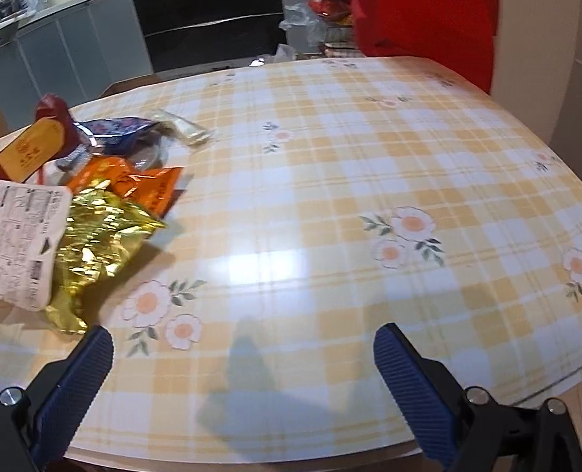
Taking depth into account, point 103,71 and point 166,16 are 58cm apart.
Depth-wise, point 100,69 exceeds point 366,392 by 152cm.
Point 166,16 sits 159cm from the camera.
